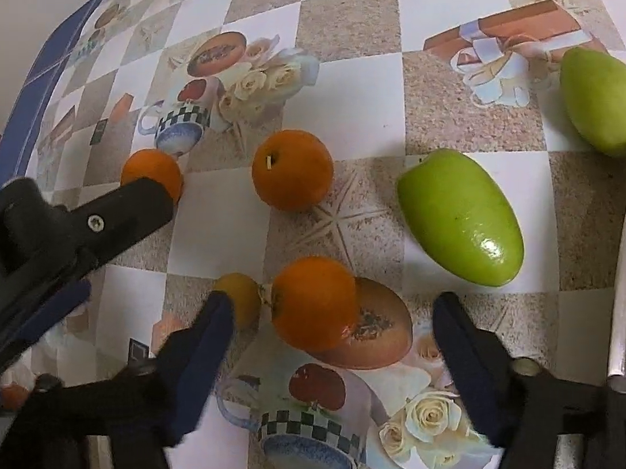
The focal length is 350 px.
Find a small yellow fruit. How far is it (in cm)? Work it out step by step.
Pixel: (237, 287)
Endpoints: (227, 274), (257, 322)
Span in the image = sqrt((257 - 227)^2 + (322 - 274)^2) = 57 px
Physical span: about 2.5 cm
Distance = focal length * physical span / span in the image = 350 * 2.5 / 57 = 15.4 cm
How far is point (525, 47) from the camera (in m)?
0.149
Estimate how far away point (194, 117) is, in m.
0.213
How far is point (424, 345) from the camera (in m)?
0.130
